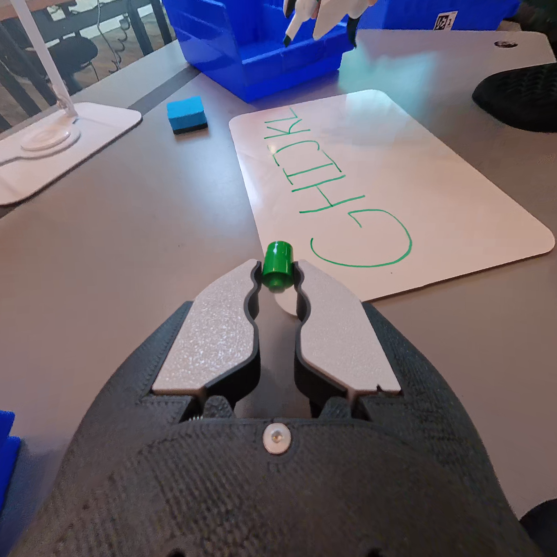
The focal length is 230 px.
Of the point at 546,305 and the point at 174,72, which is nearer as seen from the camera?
the point at 546,305

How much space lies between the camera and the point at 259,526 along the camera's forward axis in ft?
0.128

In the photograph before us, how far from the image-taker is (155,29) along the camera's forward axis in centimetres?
298.6

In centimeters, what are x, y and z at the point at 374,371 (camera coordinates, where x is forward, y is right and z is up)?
(6.8, 2.8, -2.7)

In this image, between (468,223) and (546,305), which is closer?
(546,305)

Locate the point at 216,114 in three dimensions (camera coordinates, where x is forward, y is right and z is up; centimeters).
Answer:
(35.0, -9.2, 24.6)

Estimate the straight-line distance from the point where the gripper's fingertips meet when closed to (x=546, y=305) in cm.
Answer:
18.7

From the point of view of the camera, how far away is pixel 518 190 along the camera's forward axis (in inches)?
8.64

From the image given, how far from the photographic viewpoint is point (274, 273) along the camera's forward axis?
12.0 cm

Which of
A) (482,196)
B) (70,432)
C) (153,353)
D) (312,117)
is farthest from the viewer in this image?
(312,117)

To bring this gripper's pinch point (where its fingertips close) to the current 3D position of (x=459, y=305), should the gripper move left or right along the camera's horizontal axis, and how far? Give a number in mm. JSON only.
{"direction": "right", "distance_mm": 129}

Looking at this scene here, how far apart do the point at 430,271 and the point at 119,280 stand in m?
0.253

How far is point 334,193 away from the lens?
23.6cm

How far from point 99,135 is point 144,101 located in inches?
4.66

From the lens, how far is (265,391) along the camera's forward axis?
0.145 metres

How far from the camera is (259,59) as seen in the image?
0.315 metres

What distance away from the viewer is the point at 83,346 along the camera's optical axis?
170 millimetres

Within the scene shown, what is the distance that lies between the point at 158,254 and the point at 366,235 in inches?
7.34

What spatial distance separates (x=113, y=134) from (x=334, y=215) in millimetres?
338

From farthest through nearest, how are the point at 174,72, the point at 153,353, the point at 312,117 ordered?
the point at 174,72
the point at 312,117
the point at 153,353

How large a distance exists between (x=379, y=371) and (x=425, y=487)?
0.028 meters

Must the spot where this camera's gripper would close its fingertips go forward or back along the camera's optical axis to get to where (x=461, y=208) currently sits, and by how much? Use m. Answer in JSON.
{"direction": "forward", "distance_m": 0.068}

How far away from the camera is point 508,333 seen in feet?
0.501

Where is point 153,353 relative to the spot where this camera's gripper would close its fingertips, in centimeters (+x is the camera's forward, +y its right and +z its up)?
(-7.2, -3.8, -3.2)

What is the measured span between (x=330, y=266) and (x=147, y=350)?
14.7 centimetres

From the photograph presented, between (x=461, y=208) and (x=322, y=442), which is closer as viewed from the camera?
(x=322, y=442)

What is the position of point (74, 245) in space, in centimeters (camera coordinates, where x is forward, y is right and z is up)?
(22.5, -19.7, 3.1)
